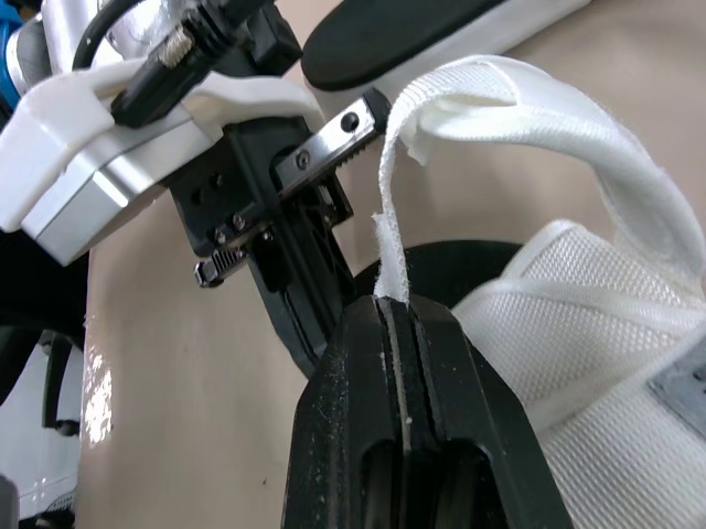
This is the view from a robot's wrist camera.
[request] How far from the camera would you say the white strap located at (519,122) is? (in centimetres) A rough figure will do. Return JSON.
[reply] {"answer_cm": 8}
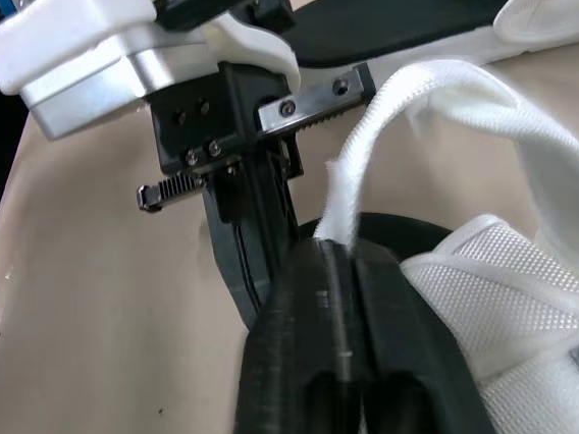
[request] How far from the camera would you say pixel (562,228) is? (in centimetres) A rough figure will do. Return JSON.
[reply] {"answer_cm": 11}
